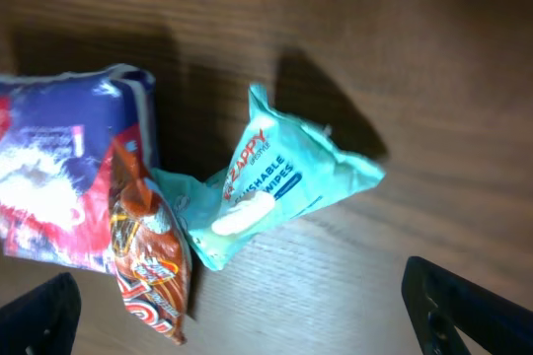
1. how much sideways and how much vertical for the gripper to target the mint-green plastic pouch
2.8 cm to the right; 0.6 cm up
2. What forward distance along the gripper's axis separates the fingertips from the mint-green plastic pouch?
around 7.3 cm
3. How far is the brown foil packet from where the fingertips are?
around 9.8 cm
